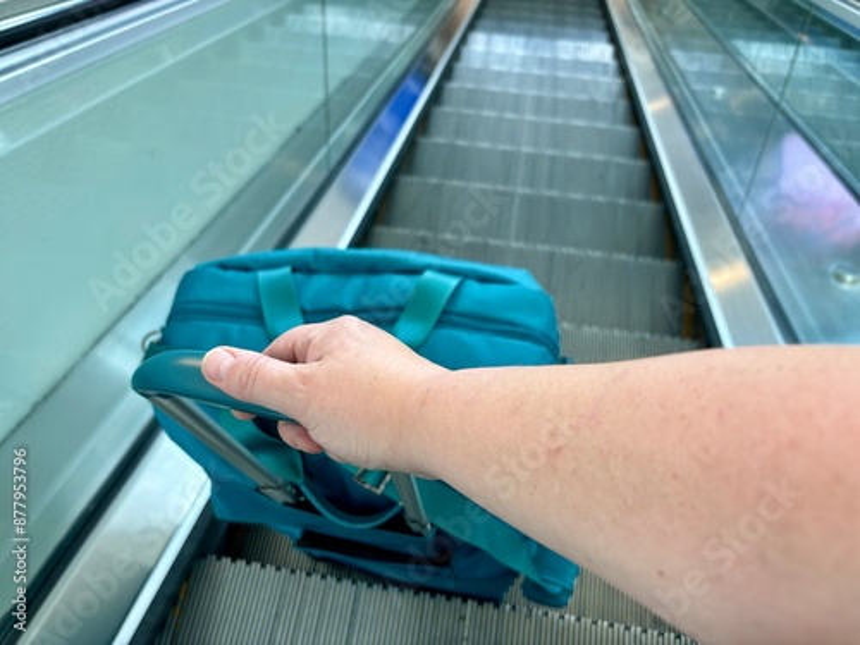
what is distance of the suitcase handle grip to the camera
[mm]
606 mm

